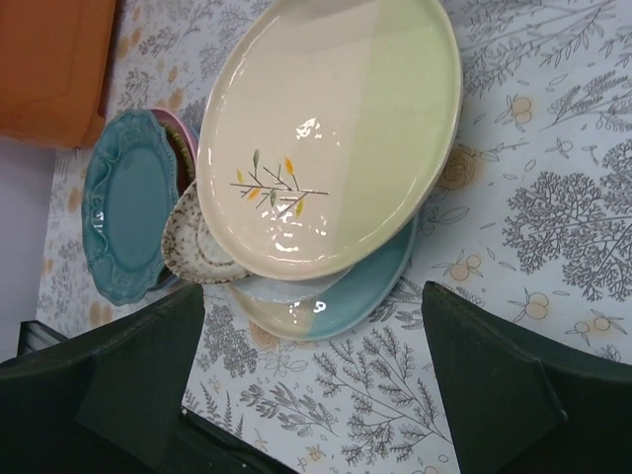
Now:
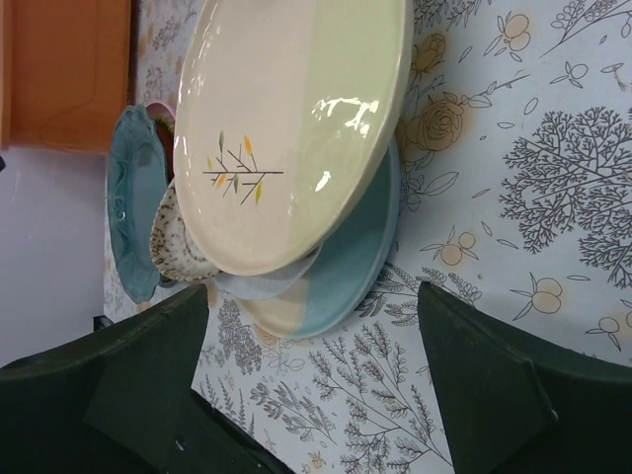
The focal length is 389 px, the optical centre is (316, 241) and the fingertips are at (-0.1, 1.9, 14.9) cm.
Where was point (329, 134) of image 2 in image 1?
[380, 169]
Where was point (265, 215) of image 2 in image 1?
[306, 228]
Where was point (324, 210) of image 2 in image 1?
[375, 230]
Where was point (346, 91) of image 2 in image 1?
[398, 138]
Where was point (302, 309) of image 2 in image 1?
[312, 315]
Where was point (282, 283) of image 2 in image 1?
[313, 290]
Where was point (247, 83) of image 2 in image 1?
[289, 113]
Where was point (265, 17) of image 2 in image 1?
[311, 62]
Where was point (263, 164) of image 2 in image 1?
[305, 184]
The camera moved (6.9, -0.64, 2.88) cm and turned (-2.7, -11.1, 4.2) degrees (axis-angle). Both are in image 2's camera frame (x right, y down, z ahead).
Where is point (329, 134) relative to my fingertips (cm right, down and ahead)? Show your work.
Same point in image 1: (380, 169)
Lens distortion: small
Corrected for the turn = (380, 169) rotated by (2.7, 11.1, -4.2) degrees = (455, 138)
Shift in x = 455 - 329 = 126 px
Pixels from centre = 455 - 316 = 139 px
Depth = (focal length * move right - pixels from centre * move ahead) / shift = (389 * 6.9 - 139 * 2.88) / 126 = (2684.1 - 400.32) / 126 = 2283.78 / 126 = 18.1 cm
Right of the camera = (x - centre x) * depth / focal length = (329 - 316) * 18.1 / 389 = 0.6 cm
Down from the camera = (y - centre y) * depth / focal length = (134 - 241) * 18.1 / 389 = -5.0 cm
Offset = (right, down, depth) - fingertips = (0.6, -5.0, 18.1) - (-0.1, 1.9, 14.9) = (0.7, -6.9, 3.2) cm
Would closing now pinch that exact spot? no
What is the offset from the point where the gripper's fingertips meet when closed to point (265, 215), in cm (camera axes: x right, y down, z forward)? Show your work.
Same point in image 1: (306, 228)
Lens distortion: small
Corrected for the turn = (306, 228) rotated by (2.7, 11.1, -4.2) degrees = (380, 207)
Shift in x = 380 - 265 = 115 px
Pixels from centre = 380 - 316 = 64 px
Depth = (focal length * move right - pixels from centre * move ahead) / shift = (389 * 6.9 - 64 * 2.88) / 115 = (2684.1 - 184.32) / 115 = 2499.78 / 115 = 21.7 cm
Right of the camera = (x - centre x) * depth / focal length = (265 - 316) * 21.7 / 389 = -2.8 cm
Down from the camera = (y - centre y) * depth / focal length = (215 - 241) * 21.7 / 389 = -1.5 cm
Offset = (right, down, depth) - fingertips = (-2.8, -1.5, 21.7) - (-0.1, 1.9, 14.9) = (-2.7, -3.4, 6.8) cm
Would closing now pinch that exact spot? no
